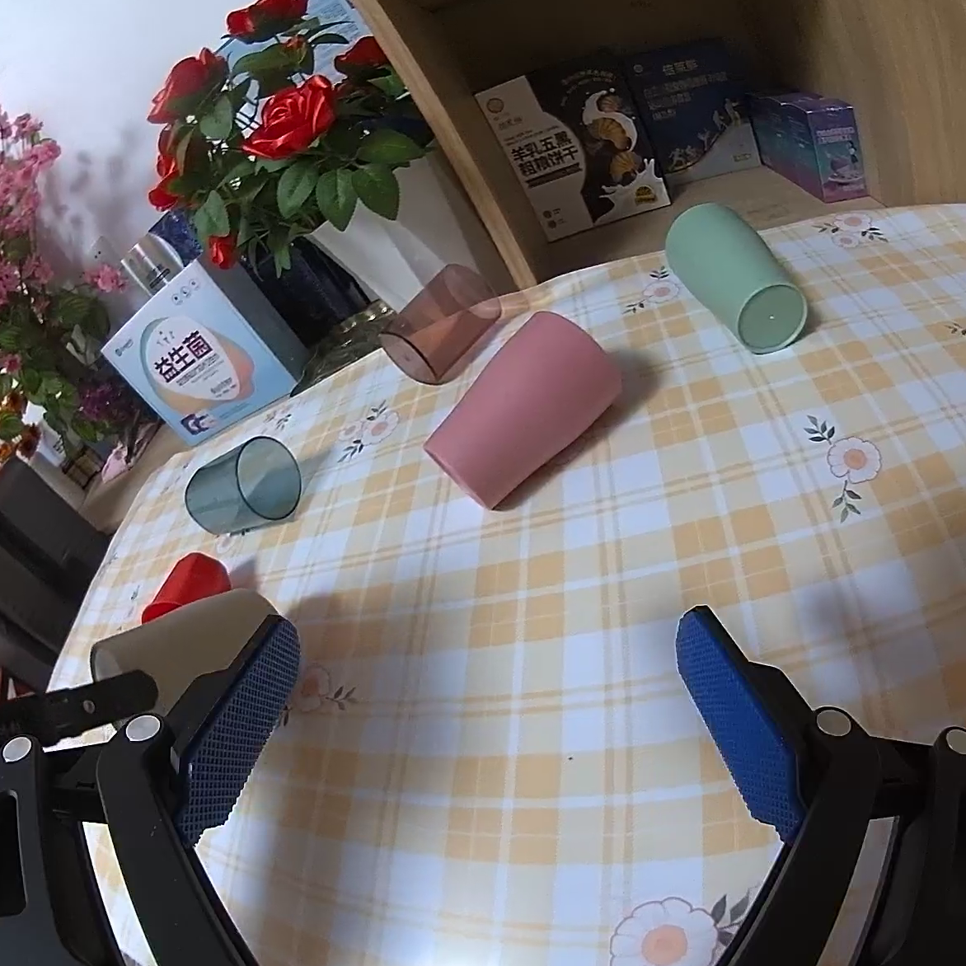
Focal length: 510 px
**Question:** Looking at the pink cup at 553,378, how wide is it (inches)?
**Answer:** Maybe 2.5in.

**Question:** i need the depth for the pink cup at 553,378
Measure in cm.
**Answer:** 26.6cm from the camera.

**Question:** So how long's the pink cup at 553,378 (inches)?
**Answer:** I'd put the pink cup at 553,378 at 4.2in.

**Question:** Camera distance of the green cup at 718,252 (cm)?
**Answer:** The depth is 27.5cm.

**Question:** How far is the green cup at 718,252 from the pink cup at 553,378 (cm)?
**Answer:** They're about 14.5cm apart.

